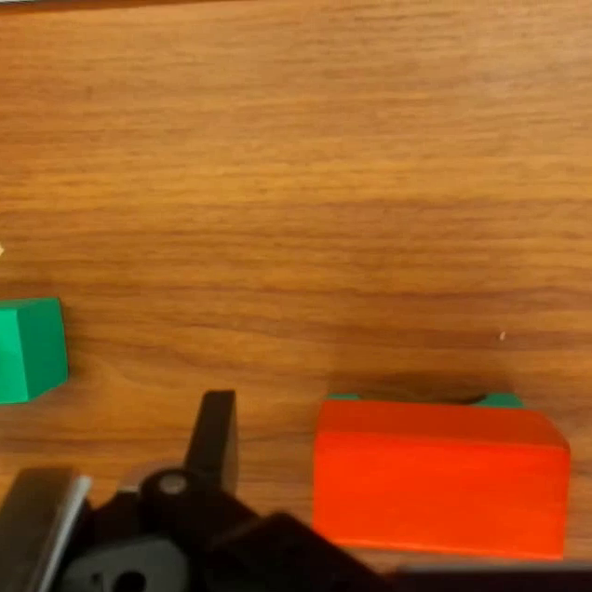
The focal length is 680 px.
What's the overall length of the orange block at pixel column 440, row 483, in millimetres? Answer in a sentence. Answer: Judging from the image, the orange block at pixel column 440, row 483 is about 64 mm long.
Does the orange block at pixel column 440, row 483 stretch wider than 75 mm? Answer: Nope
